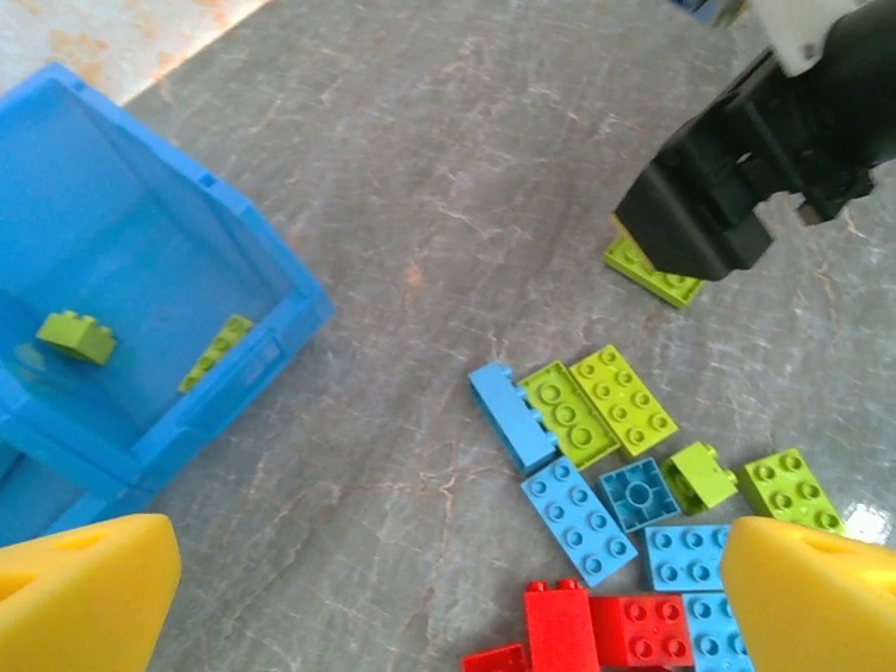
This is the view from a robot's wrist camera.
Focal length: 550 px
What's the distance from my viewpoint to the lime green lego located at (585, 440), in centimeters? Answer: 32.8 cm.
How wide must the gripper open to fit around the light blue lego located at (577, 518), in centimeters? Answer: 3.2 cm.
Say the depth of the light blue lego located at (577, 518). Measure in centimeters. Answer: 29.9 cm.
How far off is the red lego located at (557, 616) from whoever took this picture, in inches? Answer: 10.6 in.
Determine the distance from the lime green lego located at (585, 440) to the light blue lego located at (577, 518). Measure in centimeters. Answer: 4.9 cm.
